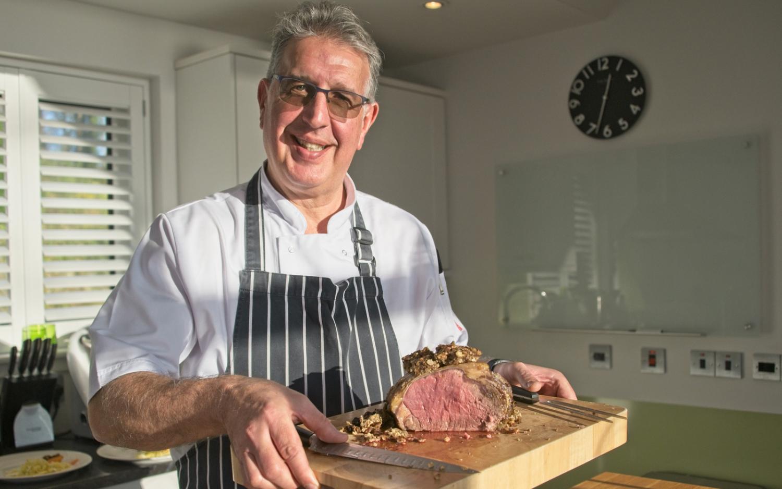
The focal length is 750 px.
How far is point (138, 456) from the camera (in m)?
2.584
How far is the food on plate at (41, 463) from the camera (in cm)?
242.4
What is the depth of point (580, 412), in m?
1.371
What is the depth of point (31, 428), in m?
2.738
